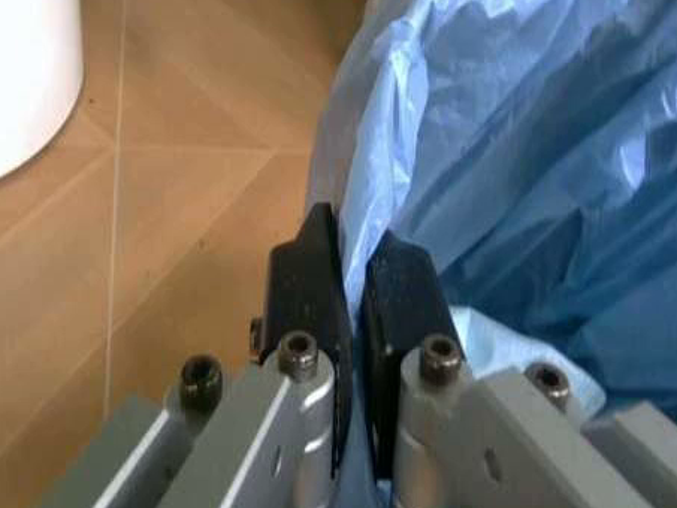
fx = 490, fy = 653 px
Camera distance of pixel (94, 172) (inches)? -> 21.4 in.
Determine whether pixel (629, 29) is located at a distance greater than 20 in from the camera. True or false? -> False.
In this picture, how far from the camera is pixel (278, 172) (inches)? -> 24.7 in.
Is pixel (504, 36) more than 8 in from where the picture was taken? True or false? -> False.
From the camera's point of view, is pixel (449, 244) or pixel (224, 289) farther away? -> Pixel (224, 289).
